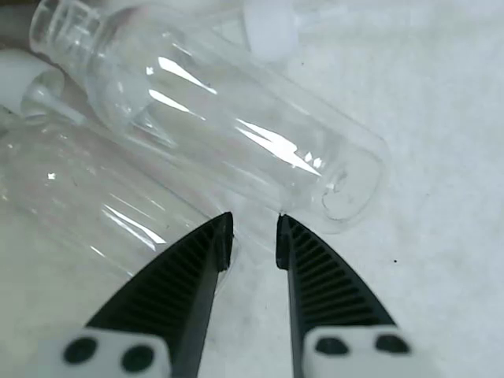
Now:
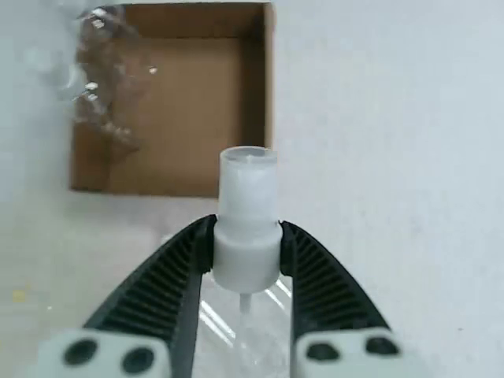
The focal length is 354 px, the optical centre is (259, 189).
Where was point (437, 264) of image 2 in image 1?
[472, 103]
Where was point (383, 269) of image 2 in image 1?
[368, 126]
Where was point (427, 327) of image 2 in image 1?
[444, 218]
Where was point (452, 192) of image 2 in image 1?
out of view
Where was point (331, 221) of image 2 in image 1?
[260, 40]
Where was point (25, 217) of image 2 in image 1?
out of view
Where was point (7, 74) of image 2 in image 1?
out of view
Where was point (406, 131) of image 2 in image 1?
out of view
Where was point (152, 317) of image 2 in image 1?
on the gripper
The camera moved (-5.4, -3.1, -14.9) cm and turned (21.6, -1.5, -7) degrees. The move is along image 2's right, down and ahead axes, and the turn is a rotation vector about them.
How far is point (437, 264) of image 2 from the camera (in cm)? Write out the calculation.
In image 1: (472, 103)
Lens distortion: small
Corrected for the turn = (472, 103) rotated by (-21.6, 1.5, 7) degrees = (484, 265)
Disparity in x = 484 - 437 = 47 px
Pixels from centre = 484 - 259 = 225 px
Depth = (focal length * move right - pixels from centre * move ahead) / disparity = (354 * (-5.4) - 225 * (-14.9)) / 47 = (-1911.6 - (-3352.5)) / 47 = 1440.9 / 47 = 30.7 cm
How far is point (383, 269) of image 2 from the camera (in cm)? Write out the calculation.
In image 1: (368, 126)
Lens distortion: small
Corrected for the turn = (368, 126) rotated by (-21.6, 1.5, 7) degrees = (378, 276)
Disparity in y = 276 - 269 = 7 px, too small to triangulate
Estimated depth ~ 30.2 cm
